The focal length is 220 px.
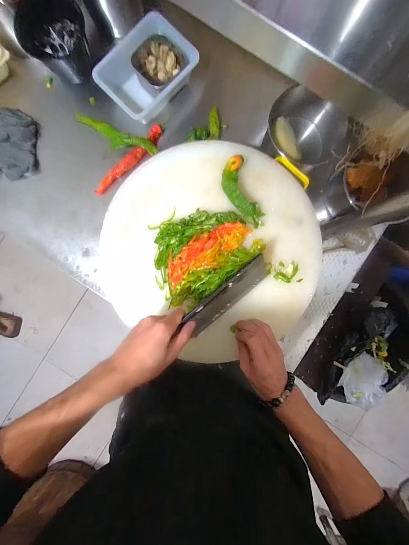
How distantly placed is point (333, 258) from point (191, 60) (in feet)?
1.821

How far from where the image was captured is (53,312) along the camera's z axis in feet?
4.386

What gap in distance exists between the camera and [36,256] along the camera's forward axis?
4.419ft

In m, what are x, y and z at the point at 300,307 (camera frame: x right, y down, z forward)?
(0.184, 0.067, 0.421)

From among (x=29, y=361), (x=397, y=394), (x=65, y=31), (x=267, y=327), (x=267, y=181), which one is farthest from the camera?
(x=397, y=394)

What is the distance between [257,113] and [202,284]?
0.464m

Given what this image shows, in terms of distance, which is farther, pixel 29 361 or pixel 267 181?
pixel 29 361

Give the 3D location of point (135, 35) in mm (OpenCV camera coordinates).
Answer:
(-150, -514, 477)

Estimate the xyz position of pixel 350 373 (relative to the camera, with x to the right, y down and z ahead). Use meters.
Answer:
(0.465, 0.322, 0.700)

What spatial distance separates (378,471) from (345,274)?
62.72 inches

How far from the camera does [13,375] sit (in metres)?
1.313

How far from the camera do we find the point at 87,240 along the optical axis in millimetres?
534

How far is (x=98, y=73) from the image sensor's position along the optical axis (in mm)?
483

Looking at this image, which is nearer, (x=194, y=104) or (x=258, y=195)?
(x=258, y=195)

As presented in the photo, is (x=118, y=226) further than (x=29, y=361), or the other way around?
(x=29, y=361)

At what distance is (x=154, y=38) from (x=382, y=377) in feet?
3.683

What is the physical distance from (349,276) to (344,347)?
275 millimetres

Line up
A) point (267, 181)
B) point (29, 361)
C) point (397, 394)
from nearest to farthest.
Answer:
point (267, 181) < point (29, 361) < point (397, 394)

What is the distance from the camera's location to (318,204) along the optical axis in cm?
55.6

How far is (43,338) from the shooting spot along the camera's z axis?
1.327 m

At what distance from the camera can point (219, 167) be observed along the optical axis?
1.351ft

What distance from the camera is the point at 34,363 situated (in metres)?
1.313

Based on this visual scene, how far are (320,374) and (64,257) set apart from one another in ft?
2.699
